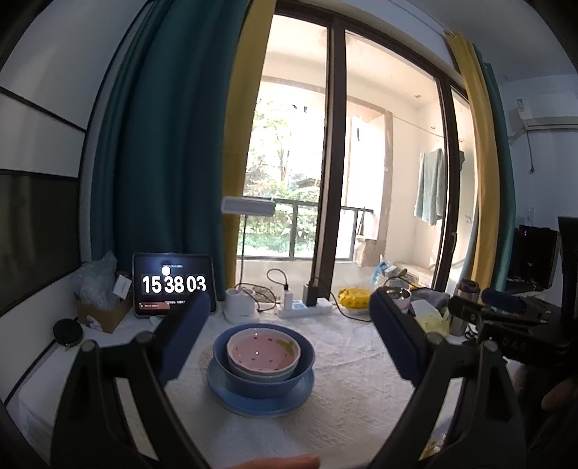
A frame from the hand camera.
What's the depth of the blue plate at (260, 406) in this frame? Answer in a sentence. The distance from the camera to the blue plate at (260, 406) is 26.1 cm.
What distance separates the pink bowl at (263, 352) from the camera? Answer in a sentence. In this image, the depth of the pink bowl at (263, 352) is roughly 36.7 cm.
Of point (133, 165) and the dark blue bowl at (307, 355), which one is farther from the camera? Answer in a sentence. Comparing the dark blue bowl at (307, 355) with point (133, 165), the object at greater depth is point (133, 165).
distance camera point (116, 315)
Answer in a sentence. Point (116, 315) is at a depth of 39.9 cm.
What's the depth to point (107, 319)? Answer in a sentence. From the viewpoint of this photo, point (107, 319) is 36.4 cm away.
